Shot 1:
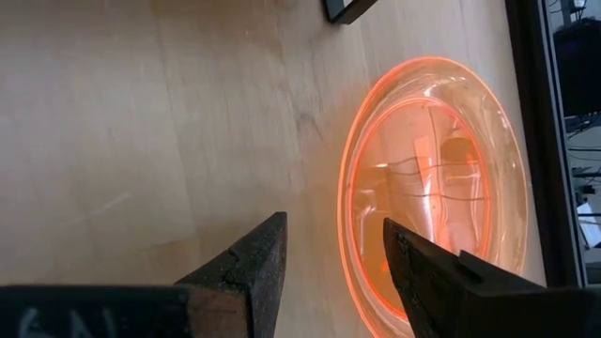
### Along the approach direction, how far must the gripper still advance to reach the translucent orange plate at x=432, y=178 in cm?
5.9

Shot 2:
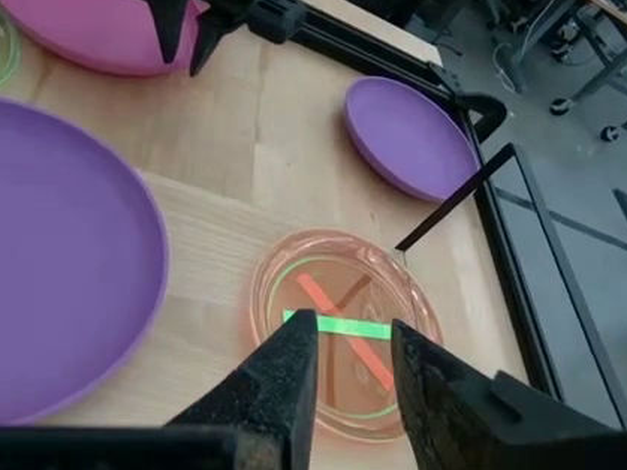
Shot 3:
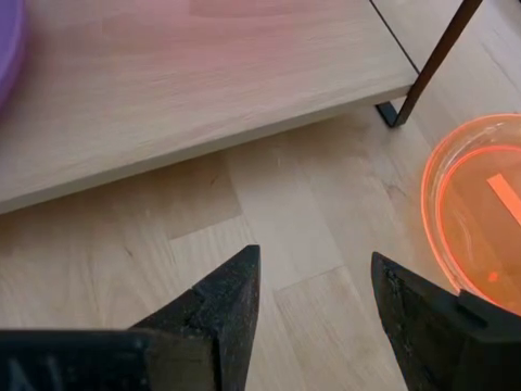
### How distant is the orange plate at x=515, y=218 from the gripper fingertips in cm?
18.4

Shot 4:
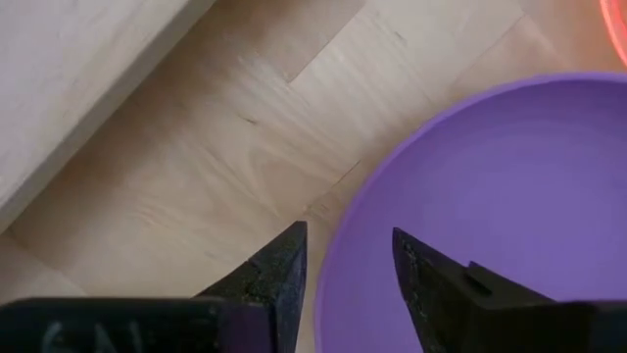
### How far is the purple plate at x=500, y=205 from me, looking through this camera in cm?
14.3

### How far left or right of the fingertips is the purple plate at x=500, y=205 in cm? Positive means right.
7.2

